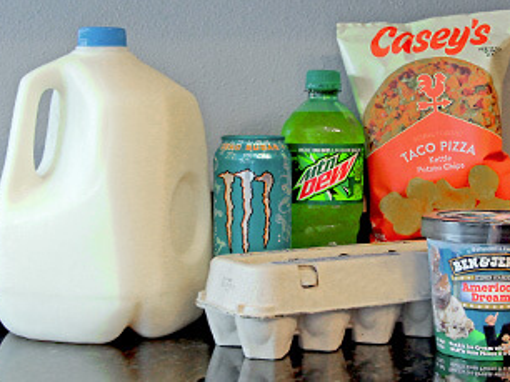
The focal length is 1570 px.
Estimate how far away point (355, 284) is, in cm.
133.3
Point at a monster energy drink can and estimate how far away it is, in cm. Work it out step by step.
Pixel: (250, 194)
Endpoints: (249, 251), (254, 135)
Size in the image = sqrt((254 - 249)^2 + (251 - 135)^2) = 116 px
Actual size: about 10.4 cm
Distance from the camera = focal length * actual size / size in the image = 1570 * 10.4 / 116 = 140.8 cm
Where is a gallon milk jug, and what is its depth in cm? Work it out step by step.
Pixel: (102, 202)
Endpoints: (85, 342), (122, 29)
Size in the image = sqrt((122 - 85)^2 + (342 - 29)^2) = 315 px
Actual size: about 27.3 cm
Distance from the camera = focal length * actual size / size in the image = 1570 * 27.3 / 315 = 136.1 cm
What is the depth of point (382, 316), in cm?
136.7
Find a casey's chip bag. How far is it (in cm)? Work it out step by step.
Pixel: (432, 115)
Endpoints: (419, 236), (430, 19)
Size in the image = sqrt((430 - 419)^2 + (236 - 19)^2) = 217 px
Actual size: about 20.5 cm
Distance from the camera = focal length * actual size / size in the image = 1570 * 20.5 / 217 = 148.3 cm
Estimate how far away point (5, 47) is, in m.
1.55
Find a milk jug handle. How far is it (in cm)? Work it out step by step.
Pixel: (25, 130)
Endpoints: (10, 196), (44, 65)
Size in the image = sqrt((44 - 10)^2 + (196 - 65)^2) = 135 px
Actual size: about 11.6 cm
Distance from the camera = focal length * actual size / size in the image = 1570 * 11.6 / 135 = 134.9 cm
